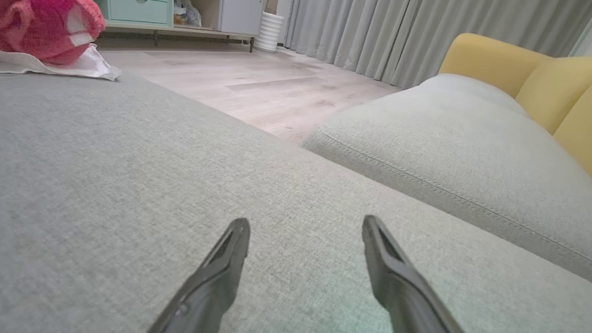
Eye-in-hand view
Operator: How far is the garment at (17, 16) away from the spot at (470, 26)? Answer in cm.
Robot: Just about 353.1 centimeters.
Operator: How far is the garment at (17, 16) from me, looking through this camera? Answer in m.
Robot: Close to 0.258 meters.
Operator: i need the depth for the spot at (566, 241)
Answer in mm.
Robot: Close to 319 millimeters.
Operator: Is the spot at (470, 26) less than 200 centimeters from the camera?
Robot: nope
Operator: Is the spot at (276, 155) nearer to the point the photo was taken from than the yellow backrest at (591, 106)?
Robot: yep
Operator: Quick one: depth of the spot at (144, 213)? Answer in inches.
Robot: Close to 5.3 inches.
